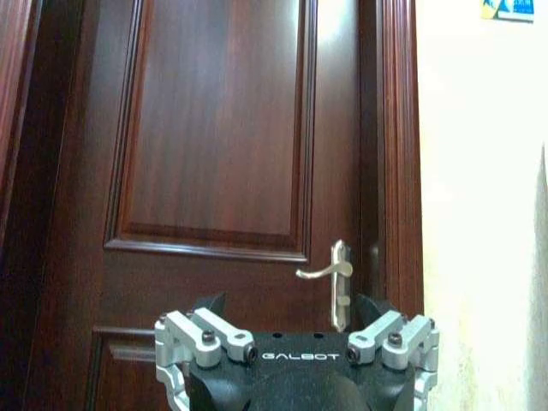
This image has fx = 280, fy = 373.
Query: If I'm looking through this camera, how far away is the dark wooden door at <223, 172>?
Options: 143 mm | 300 mm | 68 mm | 629 mm
Result: 629 mm
Query: Any idea how far the surface at <195, 80> is from the dark wooden door at <223, 172>?
Options: 340 mm | 97 mm | 636 mm | 182 mm
Result: 182 mm
Query: So how far away from us is the surface at <332, 312> in this picture?
Options: 321 mm | 594 mm
Result: 594 mm
Query: How far does the camera sit from the surface at <240, 155>?
Options: 637 mm | 1255 mm | 164 mm | 323 mm
Result: 637 mm
Query: Check whether the distance from the camera to the surface at <391, 99> is below 1000 mm.
Options: Yes | No
Result: Yes
Query: Tell me if the surface at <424, 175> is farther away than the surface at <195, 80>.
Options: Yes | No
Result: No
Query: How far would I have to move to get from the surface at <240, 155> to the surface at <157, 243> in a straight line?
Options: 230 mm | 448 mm
Result: 230 mm
Query: So how far away from us is the surface at <482, 119> in this picture?
Options: 915 mm | 575 mm | 361 mm | 227 mm
Result: 575 mm
